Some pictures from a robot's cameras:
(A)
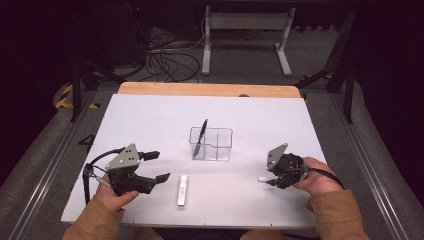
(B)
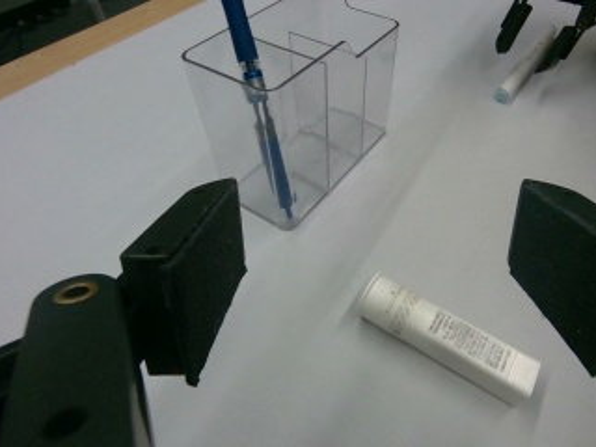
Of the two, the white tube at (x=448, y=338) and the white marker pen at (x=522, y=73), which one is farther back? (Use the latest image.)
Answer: The white marker pen.
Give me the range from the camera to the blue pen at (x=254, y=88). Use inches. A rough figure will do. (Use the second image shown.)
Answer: 7 inches.
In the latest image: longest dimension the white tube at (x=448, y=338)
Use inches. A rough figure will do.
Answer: 4 inches.
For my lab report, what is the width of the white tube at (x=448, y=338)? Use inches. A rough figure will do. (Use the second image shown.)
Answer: 1 inch.
